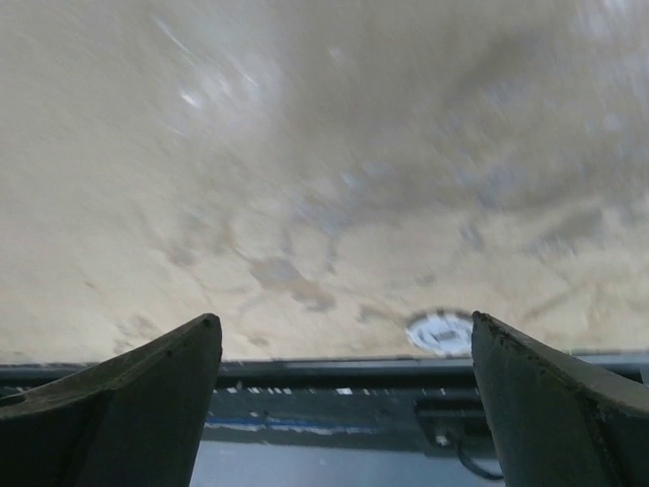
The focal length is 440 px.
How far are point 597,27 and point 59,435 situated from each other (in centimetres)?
13.8

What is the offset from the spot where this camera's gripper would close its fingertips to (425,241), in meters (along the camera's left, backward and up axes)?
(-0.033, -0.025, 0.029)

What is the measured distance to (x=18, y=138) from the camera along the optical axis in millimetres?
169

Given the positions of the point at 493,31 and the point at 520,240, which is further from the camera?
the point at 520,240

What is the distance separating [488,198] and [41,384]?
1.403 feet

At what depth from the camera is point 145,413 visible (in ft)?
0.308

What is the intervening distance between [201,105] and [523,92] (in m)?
0.097

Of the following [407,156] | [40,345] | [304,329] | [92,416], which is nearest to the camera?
[92,416]

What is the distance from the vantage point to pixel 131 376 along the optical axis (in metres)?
0.090

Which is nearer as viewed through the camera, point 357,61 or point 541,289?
point 357,61

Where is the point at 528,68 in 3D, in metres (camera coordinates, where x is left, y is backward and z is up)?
(-0.054, -0.113, 0.046)

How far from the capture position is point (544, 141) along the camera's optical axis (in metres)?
0.129

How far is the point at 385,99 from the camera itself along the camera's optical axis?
129 millimetres

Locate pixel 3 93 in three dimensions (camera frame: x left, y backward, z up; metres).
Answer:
(0.108, -0.154, 0.051)

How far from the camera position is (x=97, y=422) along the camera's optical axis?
0.077 metres

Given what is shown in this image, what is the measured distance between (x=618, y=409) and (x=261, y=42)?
11.8cm

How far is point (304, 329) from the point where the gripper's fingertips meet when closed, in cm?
10.1

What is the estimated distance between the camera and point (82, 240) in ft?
0.708

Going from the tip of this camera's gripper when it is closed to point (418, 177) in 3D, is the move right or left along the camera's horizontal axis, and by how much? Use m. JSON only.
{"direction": "right", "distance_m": 0.025}

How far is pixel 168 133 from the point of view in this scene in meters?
0.154

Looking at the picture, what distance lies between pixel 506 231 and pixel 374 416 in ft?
0.678

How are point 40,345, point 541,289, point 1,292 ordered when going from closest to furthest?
point 541,289, point 1,292, point 40,345

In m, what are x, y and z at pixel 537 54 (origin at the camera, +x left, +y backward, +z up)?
(-0.055, -0.110, 0.049)

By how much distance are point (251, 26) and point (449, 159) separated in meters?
0.071

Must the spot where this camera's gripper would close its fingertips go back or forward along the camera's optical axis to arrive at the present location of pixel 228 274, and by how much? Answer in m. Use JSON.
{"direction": "forward", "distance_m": 0.068}

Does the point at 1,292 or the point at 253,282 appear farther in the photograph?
the point at 1,292

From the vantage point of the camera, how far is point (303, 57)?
124mm
